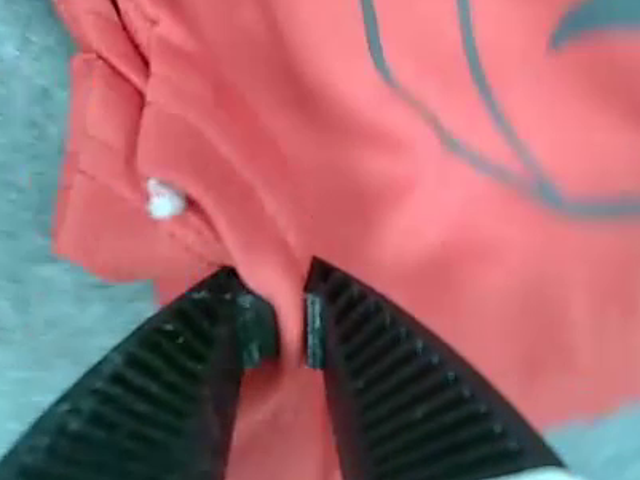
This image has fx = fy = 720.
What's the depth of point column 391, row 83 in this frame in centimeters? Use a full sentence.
The range from the camera to point column 391, row 83 is 14.8 centimeters.
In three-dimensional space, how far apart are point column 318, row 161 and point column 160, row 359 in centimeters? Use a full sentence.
The segment joining point column 318, row 161 and point column 160, row 359 has a length of 6.3 centimeters.
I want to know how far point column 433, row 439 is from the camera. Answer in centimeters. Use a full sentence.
The estimated depth of point column 433, row 439 from the camera is 9.2 centimeters.
